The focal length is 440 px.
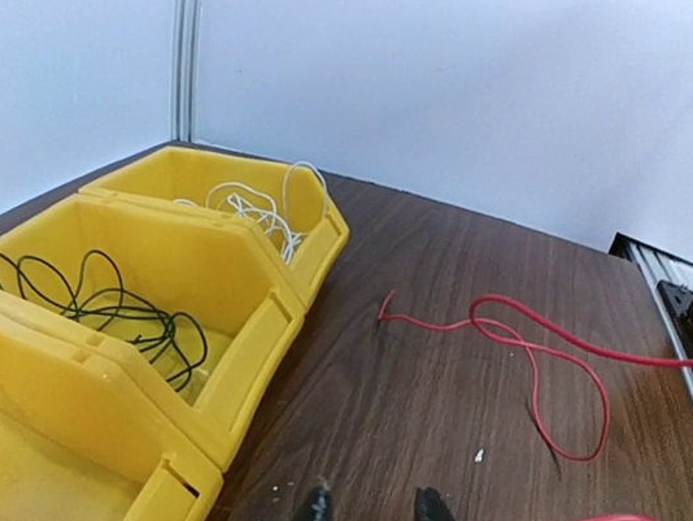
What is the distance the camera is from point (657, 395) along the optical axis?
0.27m

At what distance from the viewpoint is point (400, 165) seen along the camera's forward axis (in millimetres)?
597

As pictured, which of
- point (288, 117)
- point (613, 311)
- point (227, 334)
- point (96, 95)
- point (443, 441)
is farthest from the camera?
point (288, 117)

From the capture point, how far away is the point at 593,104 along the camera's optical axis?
1.544 feet

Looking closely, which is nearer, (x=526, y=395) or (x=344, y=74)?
(x=526, y=395)

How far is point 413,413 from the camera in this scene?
0.24 metres

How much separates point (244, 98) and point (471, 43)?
1.136ft

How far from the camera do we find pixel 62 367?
141 mm

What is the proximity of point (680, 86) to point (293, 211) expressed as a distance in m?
0.50

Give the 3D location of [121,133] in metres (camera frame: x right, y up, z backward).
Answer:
(-0.333, 0.189, -0.571)

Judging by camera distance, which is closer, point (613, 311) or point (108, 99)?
point (613, 311)

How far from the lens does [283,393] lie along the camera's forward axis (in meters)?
0.25

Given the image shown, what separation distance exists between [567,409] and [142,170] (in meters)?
0.36

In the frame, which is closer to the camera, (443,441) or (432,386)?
(443,441)

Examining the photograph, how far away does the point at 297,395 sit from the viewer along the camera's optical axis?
245mm

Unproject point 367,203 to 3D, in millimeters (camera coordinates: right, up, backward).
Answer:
(25, 66, -503)

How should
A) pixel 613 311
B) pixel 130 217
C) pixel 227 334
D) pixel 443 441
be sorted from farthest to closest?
pixel 613 311, pixel 227 334, pixel 130 217, pixel 443 441

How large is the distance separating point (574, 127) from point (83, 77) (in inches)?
25.37

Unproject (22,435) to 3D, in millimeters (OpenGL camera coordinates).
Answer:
(-177, -92, -179)

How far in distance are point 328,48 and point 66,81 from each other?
35.6 cm

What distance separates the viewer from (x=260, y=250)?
249mm

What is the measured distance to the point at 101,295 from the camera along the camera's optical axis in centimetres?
27.3

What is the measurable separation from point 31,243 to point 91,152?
1.228ft
